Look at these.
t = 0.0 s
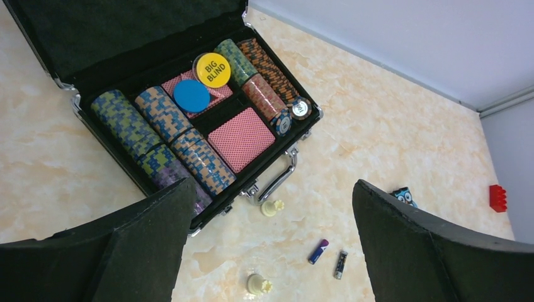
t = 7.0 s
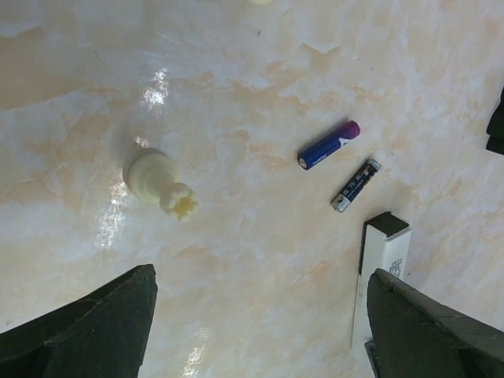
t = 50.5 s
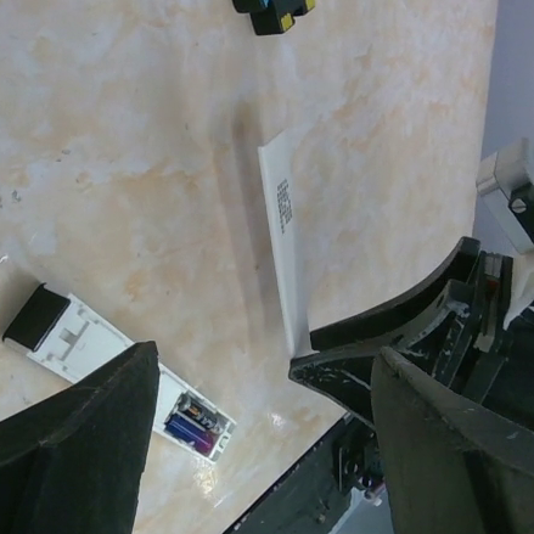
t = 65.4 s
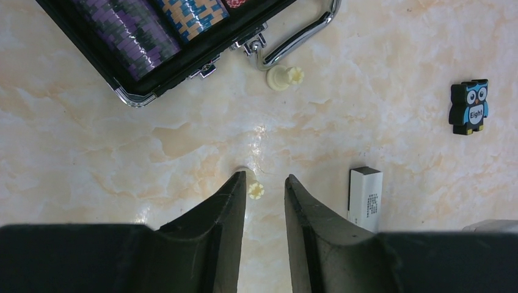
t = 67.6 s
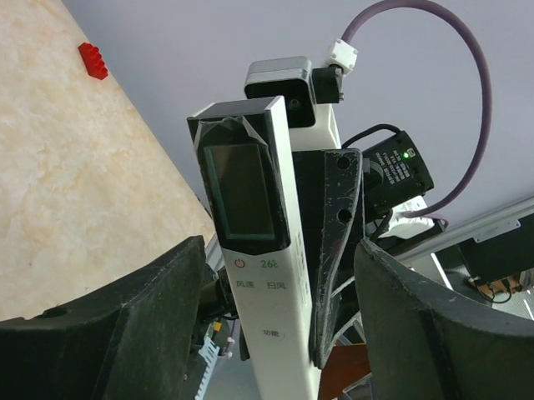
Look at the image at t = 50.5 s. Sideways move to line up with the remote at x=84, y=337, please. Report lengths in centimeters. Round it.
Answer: Left 7 cm.
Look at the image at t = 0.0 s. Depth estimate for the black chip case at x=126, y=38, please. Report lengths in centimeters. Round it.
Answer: 32 cm.
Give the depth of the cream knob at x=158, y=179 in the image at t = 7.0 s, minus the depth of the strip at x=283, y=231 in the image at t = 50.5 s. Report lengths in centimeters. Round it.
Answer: -12 cm.
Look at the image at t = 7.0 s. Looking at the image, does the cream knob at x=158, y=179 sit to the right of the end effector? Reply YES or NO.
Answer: NO.
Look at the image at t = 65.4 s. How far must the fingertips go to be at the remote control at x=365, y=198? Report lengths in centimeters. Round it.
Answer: 19 cm.
